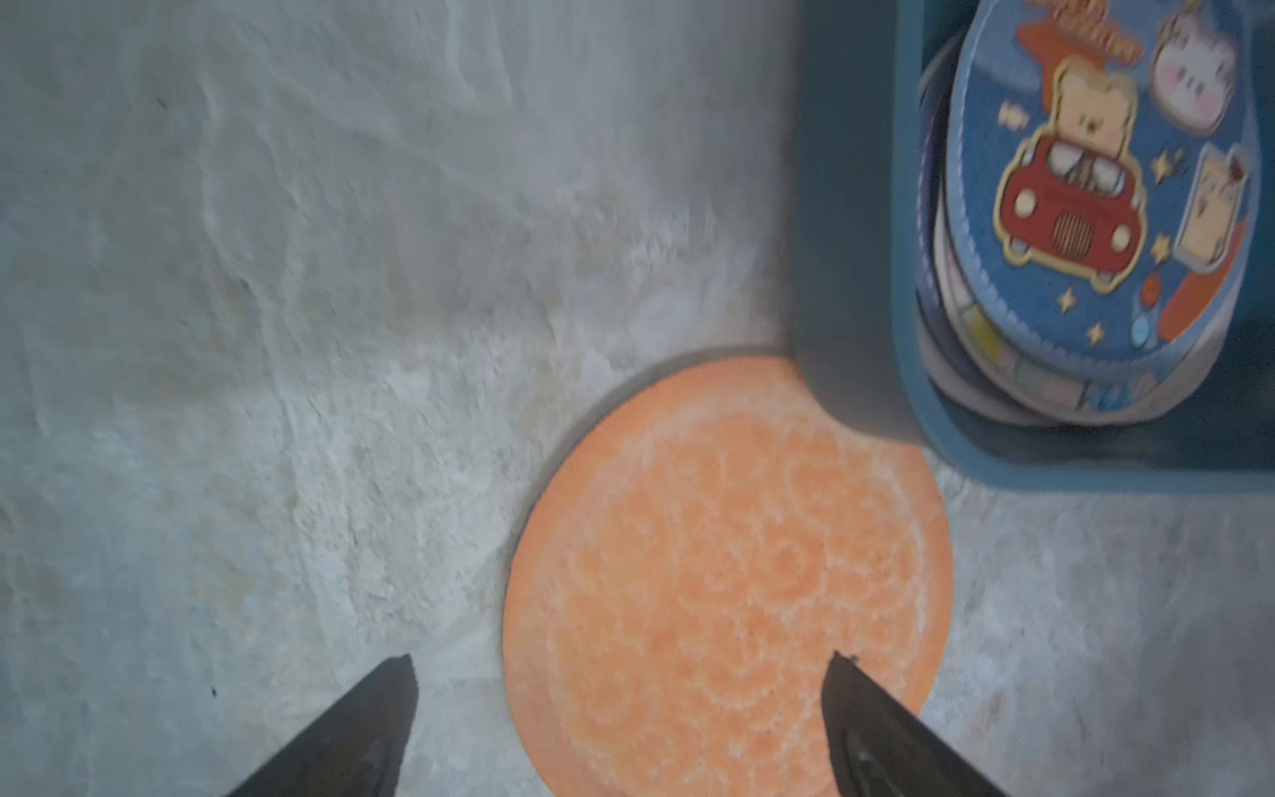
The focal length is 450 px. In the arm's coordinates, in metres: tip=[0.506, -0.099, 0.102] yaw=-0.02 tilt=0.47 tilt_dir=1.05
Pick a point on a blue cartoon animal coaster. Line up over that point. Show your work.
Blue cartoon animal coaster: at (1104, 164)
Where the gripper would land: (575, 534)
Gap right in the picture ≈ 0.215 m
Gap up in the picture ≈ 0.138 m
Picture right, in the arm's axes = (cos(yaw), sin(yaw)) = (cos(-0.02), sin(-0.02)) = (1.000, -0.020)
Picture up, in the arm's axes = (-sin(yaw), cos(yaw)) = (0.020, 1.000)
Move = gap right × picture right + gap up × picture up = 0.215 × (1.000, -0.020) + 0.138 × (0.020, 1.000) = (0.218, 0.134) m
Goal = tip + move = (0.506, -0.099) + (0.218, 0.134) = (0.724, 0.035) m
Length of the move = √(0.218² + 0.134²) = 0.256 m
Already lined up (within 0.02 m)? 0.256 ≥ 0.02, so no
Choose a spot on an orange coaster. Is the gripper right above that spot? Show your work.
Orange coaster: at (737, 543)
Where the gripper would land: (575, 534)
Gap right in the picture ≈ 0.072 m
Gap up in the picture ≈ -0.012 m
Picture right, in the arm's axes = (cos(yaw), sin(yaw)) = (cos(-0.02), sin(-0.02)) = (1.000, -0.020)
Picture up, in the arm's axes = (-sin(yaw), cos(yaw)) = (0.020, 1.000)
Move = gap right × picture right + gap up × picture up = 0.072 × (1.000, -0.020) + (-0.012) × (0.020, 1.000) = (0.072, -0.013) m
Goal = tip + move = (0.506, -0.099) + (0.072, -0.013) = (0.578, -0.112) m
Length of the move = √(0.072² + (-0.013)²) = 0.073 m
Lined up (within 0.02 m)? 0.073 ≥ 0.02, so no
